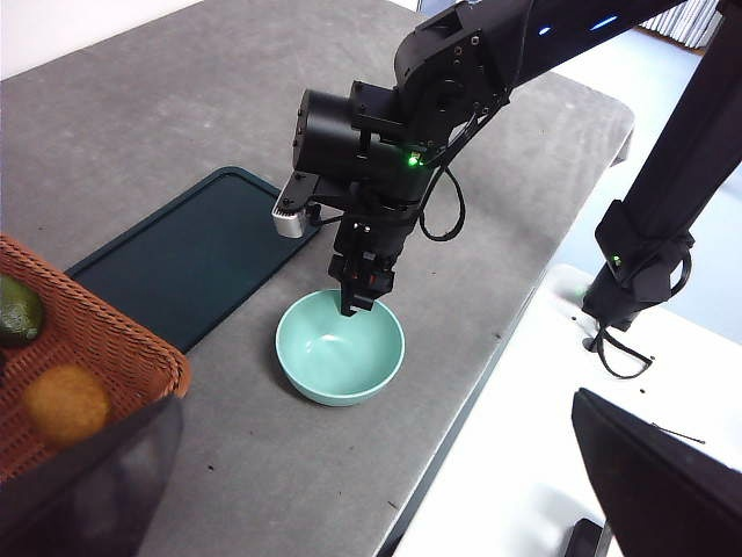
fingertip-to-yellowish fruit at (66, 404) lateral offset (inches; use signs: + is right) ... -9.8
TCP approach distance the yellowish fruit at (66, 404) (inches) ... 9.9
